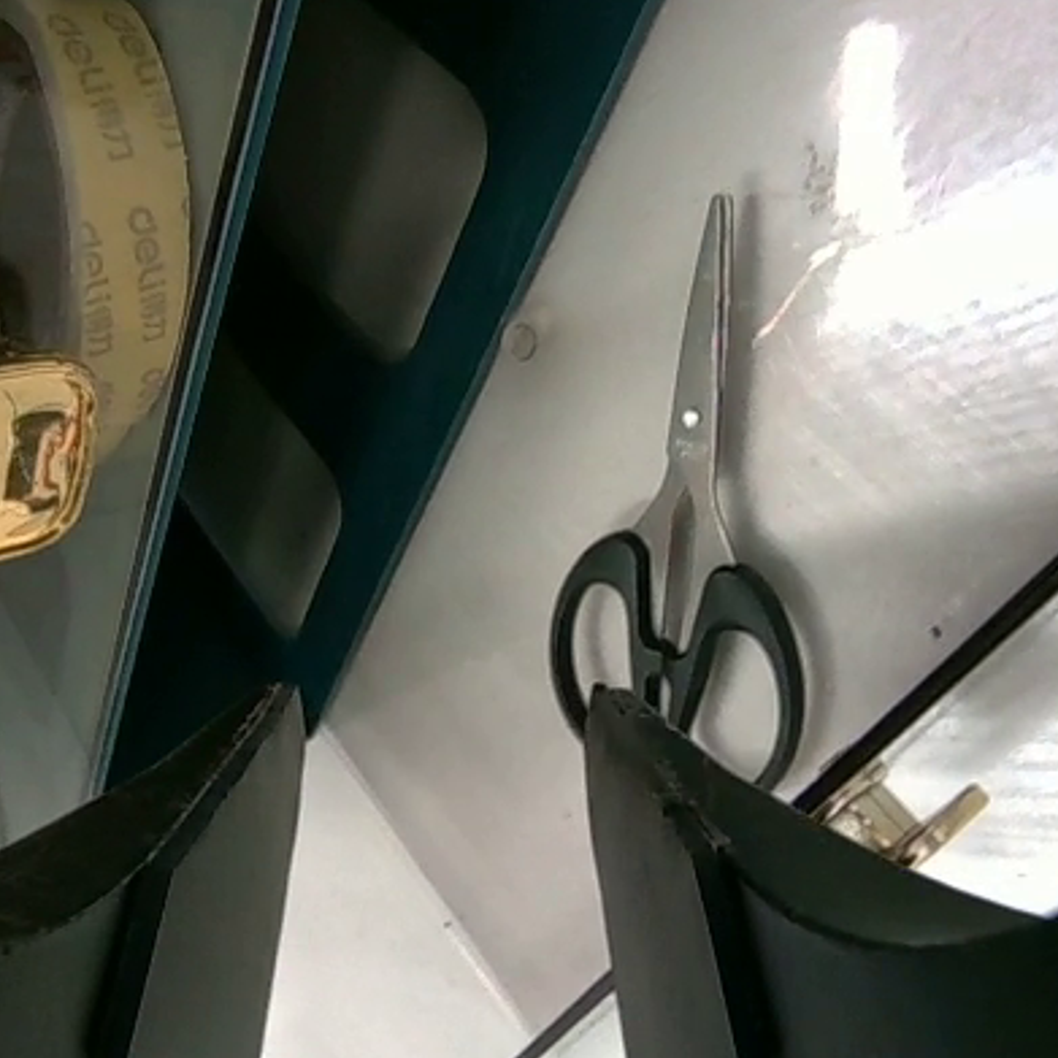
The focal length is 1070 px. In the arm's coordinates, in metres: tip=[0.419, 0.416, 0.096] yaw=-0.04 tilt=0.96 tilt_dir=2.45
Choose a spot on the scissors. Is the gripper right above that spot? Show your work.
Scissors: at (680, 537)
Where the gripper would land: (786, 568)
Offset right in the picture ≈ -0.023 m
Offset up in the picture ≈ 0.001 m
Picture right, in the arm's axes = (cos(yaw), sin(yaw)) = (cos(-0.04), sin(-0.04)) = (0.999, -0.040)
Picture up, in the arm's axes = (-sin(yaw), cos(yaw)) = (0.040, 0.999)
Move = offset right × picture right + offset up × picture up = -0.023 × (0.999, -0.040) + 0.001 × (0.040, 0.999) = (-0.023, 0.002) m
New position = tip + move = (0.419, 0.416) + (-0.023, 0.002) = (0.396, 0.418) m
Distance to move = √((-0.023)² + 0.002²) = 0.023 m
Lined up (within 0.02 m)? 0.023 ≥ 0.02, so no
